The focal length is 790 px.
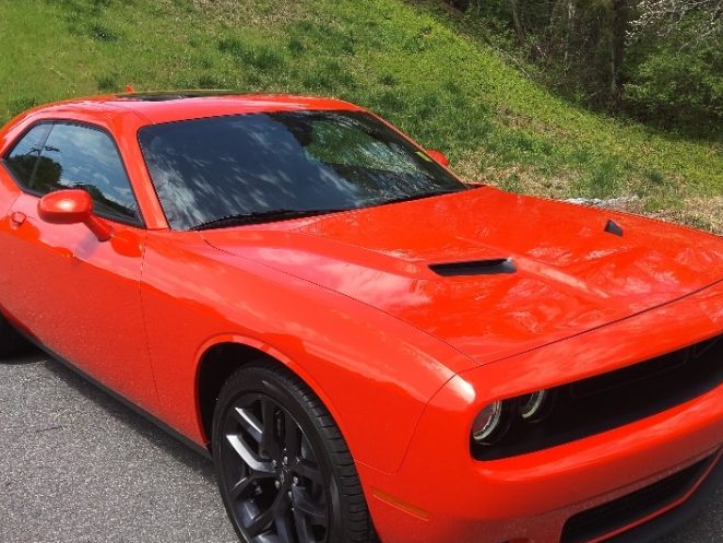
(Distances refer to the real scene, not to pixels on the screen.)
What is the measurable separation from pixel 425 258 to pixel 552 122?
48.1 ft

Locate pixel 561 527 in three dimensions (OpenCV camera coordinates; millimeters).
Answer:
(501, 639, 1979)

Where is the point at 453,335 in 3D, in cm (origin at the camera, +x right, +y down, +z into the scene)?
(23, 16, 196)

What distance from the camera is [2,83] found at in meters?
12.4

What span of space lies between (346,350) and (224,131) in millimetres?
1552

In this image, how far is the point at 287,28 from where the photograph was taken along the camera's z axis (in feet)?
57.2

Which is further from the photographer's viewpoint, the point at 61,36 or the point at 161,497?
the point at 61,36

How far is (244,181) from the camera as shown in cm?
305

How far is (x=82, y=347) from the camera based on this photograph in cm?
320

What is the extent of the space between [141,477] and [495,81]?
16.9m

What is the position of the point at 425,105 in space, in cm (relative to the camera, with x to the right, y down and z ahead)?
(114, -297, 1412)

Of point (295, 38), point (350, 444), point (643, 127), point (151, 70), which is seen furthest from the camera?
point (643, 127)

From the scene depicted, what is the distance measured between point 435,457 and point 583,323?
0.55 metres

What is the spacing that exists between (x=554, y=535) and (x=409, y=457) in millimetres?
448

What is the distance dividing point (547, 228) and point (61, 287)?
193cm

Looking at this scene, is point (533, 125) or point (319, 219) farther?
point (533, 125)

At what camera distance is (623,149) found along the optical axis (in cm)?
1648

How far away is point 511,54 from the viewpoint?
2243 cm

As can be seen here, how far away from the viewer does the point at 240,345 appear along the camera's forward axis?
239 centimetres

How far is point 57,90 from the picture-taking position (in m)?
12.6

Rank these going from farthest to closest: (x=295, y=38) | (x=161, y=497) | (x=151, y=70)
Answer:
1. (x=295, y=38)
2. (x=151, y=70)
3. (x=161, y=497)

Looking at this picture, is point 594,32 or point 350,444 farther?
point 594,32

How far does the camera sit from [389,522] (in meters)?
1.99
